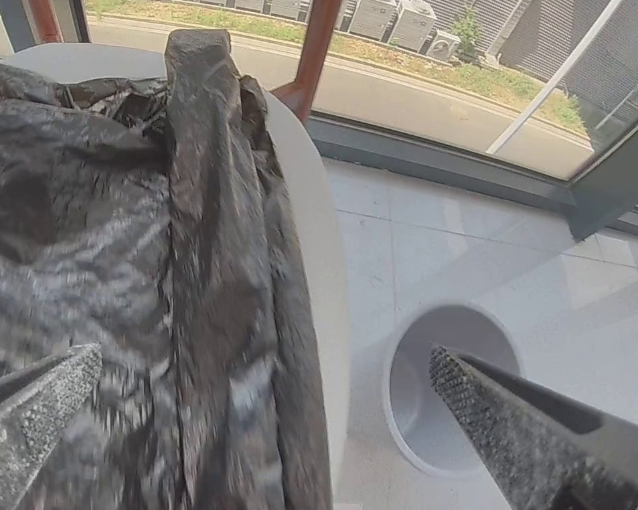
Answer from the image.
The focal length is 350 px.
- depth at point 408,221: 32.2 inches
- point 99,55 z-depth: 9.0 inches
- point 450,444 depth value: 18.9 inches
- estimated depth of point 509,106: 29.7 inches
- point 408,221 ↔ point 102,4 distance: 33.0 inches
